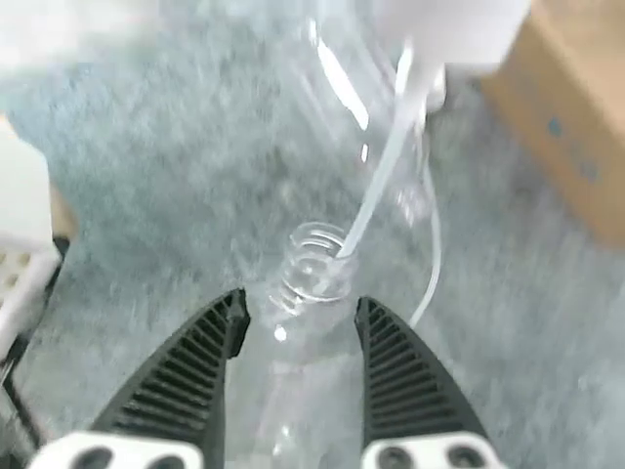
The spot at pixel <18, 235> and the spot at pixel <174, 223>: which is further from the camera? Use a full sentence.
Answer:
Comparing how far the spot at pixel <18, 235> and the spot at pixel <174, 223> are from the camera, the farther is the spot at pixel <174, 223>.
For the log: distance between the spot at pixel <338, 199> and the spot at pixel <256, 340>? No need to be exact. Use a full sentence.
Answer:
Going straight from the spot at pixel <338, 199> to the spot at pixel <256, 340> covers 8 cm.
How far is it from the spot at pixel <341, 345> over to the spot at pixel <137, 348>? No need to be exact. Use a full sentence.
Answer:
The spot at pixel <137, 348> lies at a distance from the spot at pixel <341, 345> of about 9 cm.
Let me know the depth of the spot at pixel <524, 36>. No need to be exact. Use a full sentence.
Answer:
The camera sees the spot at pixel <524, 36> at a depth of 18 cm.
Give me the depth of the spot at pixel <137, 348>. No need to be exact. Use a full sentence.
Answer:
Measured from the camera, the spot at pixel <137, 348> is 20 cm away.
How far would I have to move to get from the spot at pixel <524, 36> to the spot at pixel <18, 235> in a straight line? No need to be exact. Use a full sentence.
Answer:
The 3D distance between the spot at pixel <524, 36> and the spot at pixel <18, 235> comes to 21 cm.
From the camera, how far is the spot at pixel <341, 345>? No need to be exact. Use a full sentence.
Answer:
In this image, the depth of the spot at pixel <341, 345> is roughly 20 cm.
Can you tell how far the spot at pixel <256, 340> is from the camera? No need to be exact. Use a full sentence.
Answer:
The depth of the spot at pixel <256, 340> is 20 cm.
